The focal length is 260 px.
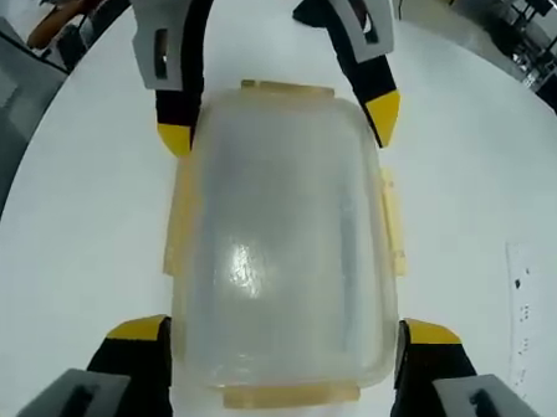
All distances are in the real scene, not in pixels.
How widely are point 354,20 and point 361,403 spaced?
0.795 ft

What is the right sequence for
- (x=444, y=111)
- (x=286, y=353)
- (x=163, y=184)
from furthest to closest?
(x=444, y=111) → (x=163, y=184) → (x=286, y=353)

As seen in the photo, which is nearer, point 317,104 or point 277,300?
point 277,300

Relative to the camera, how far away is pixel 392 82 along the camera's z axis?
0.368 feet

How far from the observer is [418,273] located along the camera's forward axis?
0.646ft

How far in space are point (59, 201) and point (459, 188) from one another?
1.335 ft

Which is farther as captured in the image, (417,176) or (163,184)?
(417,176)

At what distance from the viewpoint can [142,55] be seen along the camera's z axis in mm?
103

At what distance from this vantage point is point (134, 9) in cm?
8.1

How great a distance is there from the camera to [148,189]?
198 mm

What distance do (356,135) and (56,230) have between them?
255mm

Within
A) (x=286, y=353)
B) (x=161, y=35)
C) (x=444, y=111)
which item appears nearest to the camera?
(x=161, y=35)

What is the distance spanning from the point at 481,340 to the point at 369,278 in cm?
18.3

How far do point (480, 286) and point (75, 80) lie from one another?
21.11 inches

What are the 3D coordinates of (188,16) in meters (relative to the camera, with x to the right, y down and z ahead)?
(-0.041, -0.086, 0.090)

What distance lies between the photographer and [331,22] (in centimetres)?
9.2

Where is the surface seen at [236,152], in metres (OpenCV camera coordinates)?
(-0.024, -0.032, 0.144)

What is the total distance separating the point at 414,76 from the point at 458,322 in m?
0.319

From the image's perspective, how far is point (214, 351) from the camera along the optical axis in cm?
11.8

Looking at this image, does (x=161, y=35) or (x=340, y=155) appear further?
(x=340, y=155)

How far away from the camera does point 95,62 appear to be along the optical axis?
0.252 metres

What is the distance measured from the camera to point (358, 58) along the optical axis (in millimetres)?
102

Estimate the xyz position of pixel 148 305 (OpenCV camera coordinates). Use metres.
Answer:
(-0.094, 0.072, 0.165)
